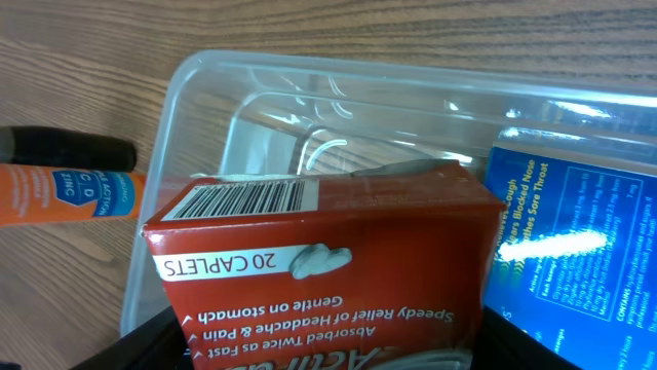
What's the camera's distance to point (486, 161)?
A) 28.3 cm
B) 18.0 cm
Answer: B) 18.0 cm
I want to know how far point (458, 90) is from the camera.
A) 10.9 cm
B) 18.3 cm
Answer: B) 18.3 cm
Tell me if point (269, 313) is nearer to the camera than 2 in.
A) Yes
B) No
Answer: B) No
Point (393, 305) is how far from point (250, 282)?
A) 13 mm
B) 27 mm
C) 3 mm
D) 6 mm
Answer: B) 27 mm
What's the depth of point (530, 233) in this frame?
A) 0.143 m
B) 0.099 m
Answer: A) 0.143 m
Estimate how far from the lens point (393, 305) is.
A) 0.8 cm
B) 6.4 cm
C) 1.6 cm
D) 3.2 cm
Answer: B) 6.4 cm
